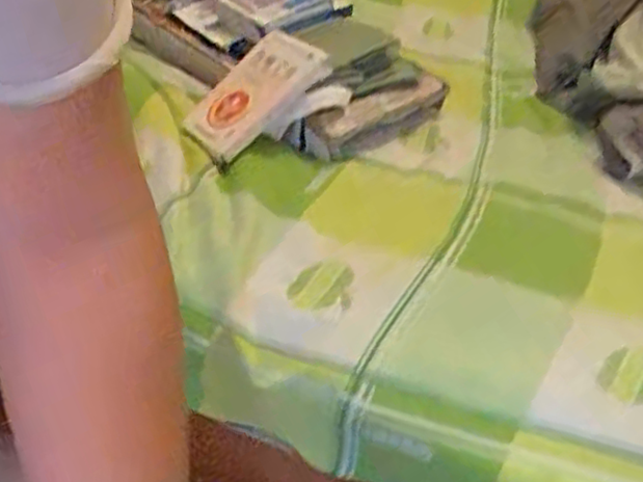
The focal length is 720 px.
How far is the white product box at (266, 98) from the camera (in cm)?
85.5
